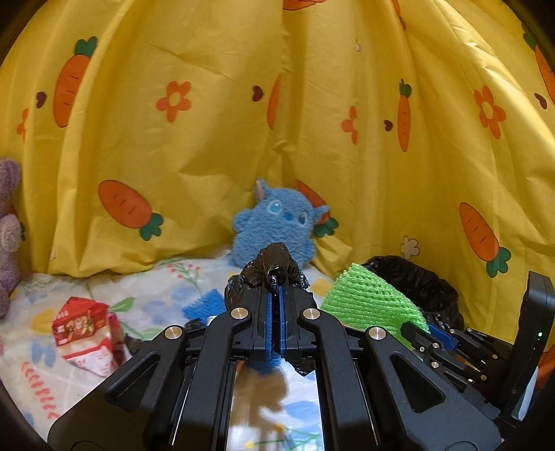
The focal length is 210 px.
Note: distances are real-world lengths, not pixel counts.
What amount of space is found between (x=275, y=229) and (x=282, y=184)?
153 mm

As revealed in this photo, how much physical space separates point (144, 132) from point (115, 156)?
74 millimetres

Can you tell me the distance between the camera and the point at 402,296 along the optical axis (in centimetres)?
17.4

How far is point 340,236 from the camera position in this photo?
52.4cm

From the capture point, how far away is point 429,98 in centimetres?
30.1

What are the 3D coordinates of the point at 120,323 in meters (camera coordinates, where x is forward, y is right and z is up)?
(0.249, -0.257, -0.171)

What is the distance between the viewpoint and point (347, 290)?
0.618ft

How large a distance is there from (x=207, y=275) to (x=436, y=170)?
542 mm

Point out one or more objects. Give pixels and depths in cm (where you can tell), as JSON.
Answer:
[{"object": "net", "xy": [368, 295]}, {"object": "crumpled black plastic bag", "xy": [274, 262], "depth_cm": 11.1}]

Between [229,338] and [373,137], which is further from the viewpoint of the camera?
[373,137]

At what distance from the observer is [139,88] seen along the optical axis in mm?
283

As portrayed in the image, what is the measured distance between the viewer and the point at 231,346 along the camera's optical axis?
6.2 cm

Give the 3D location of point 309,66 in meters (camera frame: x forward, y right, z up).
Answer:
(0.362, 0.073, 0.333)

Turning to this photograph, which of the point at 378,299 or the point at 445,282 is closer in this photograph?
the point at 378,299

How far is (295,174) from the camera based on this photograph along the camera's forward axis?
1.656 ft

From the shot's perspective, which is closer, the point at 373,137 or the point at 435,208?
the point at 435,208

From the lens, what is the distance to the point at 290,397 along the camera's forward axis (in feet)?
0.674

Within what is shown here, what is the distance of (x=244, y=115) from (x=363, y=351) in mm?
393
